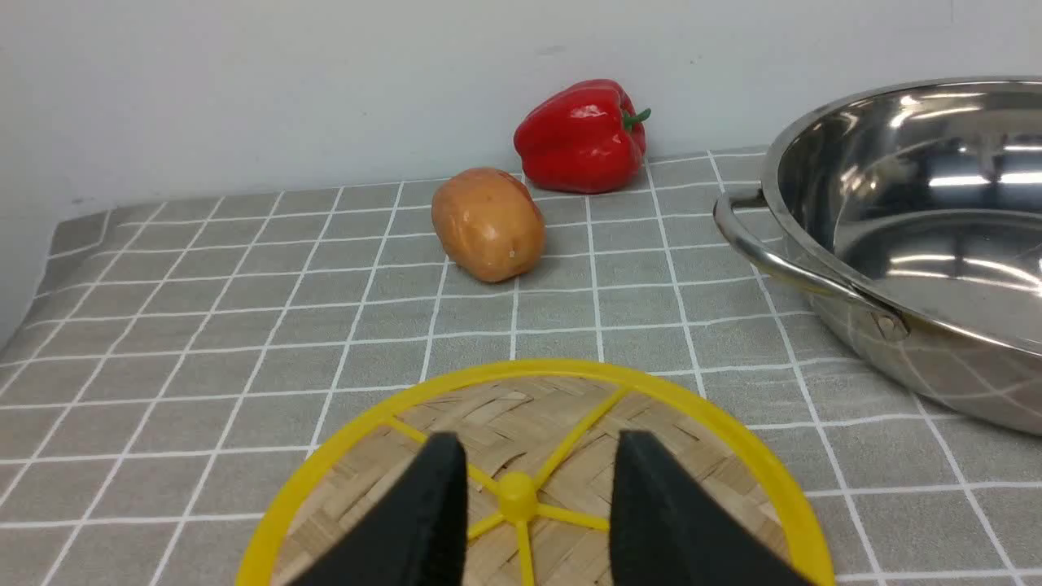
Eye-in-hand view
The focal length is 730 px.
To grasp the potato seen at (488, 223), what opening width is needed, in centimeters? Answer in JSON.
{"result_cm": 6.0}
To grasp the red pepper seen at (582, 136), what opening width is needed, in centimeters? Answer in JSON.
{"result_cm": 9.3}
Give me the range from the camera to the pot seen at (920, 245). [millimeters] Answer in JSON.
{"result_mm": 426}
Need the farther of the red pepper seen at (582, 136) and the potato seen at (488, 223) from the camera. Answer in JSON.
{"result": "red pepper"}
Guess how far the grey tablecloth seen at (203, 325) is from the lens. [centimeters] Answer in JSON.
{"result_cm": 44.3}
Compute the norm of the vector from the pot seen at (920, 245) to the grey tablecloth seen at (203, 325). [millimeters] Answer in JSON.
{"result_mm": 424}
